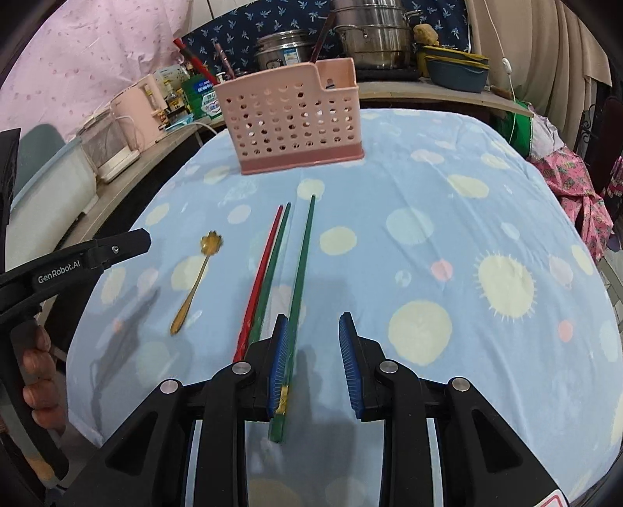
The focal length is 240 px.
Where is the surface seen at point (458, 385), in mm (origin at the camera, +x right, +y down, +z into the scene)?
(49, 41, 63)

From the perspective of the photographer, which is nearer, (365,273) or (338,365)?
(338,365)

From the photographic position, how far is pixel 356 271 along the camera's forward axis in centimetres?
19.3

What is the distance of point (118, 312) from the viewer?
21.3cm

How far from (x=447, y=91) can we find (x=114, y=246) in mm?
834

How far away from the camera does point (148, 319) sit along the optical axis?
0.200 metres

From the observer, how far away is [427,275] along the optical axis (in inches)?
6.97

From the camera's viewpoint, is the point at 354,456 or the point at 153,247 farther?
the point at 153,247

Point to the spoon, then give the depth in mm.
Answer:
(195, 281), 221 mm

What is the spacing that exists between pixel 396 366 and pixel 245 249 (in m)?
0.192

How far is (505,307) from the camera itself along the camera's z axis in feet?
0.469

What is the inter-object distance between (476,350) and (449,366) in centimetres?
2.5

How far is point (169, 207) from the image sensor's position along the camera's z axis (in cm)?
32.9

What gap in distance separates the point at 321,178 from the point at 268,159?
89 mm

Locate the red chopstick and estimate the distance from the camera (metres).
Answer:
[259,281], 0.204 metres

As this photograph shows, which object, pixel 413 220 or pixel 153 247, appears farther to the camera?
pixel 153 247

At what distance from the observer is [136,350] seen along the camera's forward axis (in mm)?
179

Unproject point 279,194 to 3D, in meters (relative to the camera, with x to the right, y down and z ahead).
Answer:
(-0.041, -0.082, 0.283)

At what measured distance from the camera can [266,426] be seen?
0.421 ft

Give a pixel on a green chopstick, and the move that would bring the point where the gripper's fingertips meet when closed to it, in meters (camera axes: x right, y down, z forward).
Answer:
(301, 272), offset (-0.010, -0.028, 0.073)
